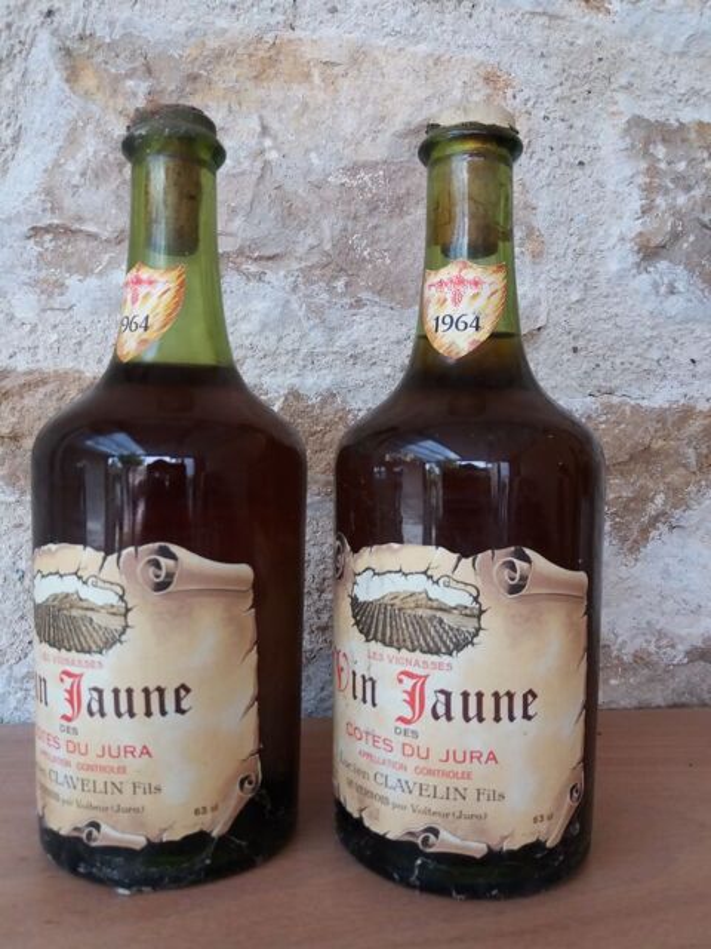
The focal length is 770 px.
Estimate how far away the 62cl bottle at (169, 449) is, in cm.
26.5
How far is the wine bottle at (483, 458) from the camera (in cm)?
26.3
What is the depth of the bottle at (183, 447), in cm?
26.5
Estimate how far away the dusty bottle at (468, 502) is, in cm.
26.3
